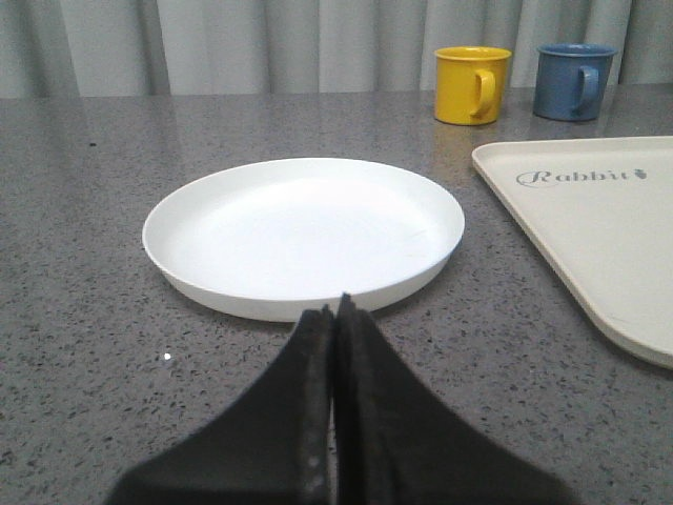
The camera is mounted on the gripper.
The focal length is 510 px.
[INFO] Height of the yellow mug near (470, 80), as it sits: 7 cm
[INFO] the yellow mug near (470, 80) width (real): 7 cm
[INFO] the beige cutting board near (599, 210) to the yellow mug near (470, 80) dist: 23 cm
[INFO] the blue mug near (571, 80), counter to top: 7 cm
